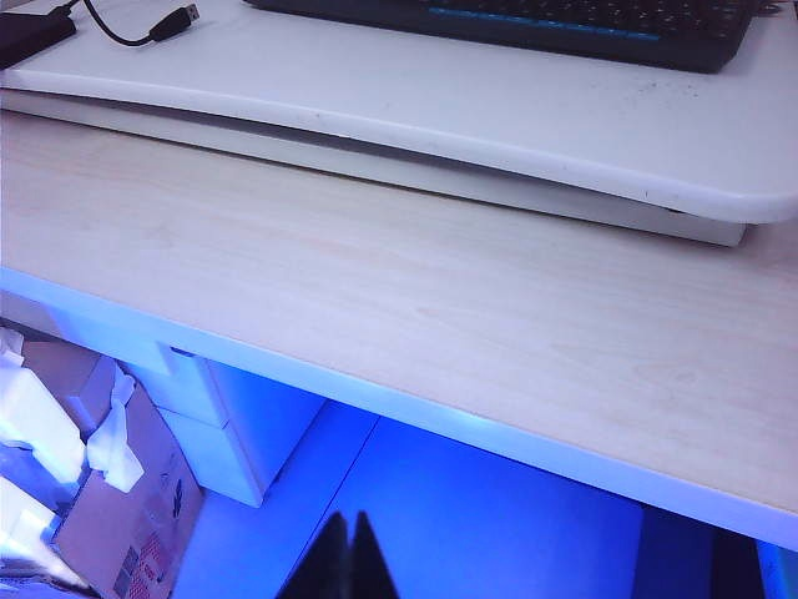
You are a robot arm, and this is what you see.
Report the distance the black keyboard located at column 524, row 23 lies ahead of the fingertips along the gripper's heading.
Approx. 16.3 inches
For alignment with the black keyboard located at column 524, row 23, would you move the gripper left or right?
Right
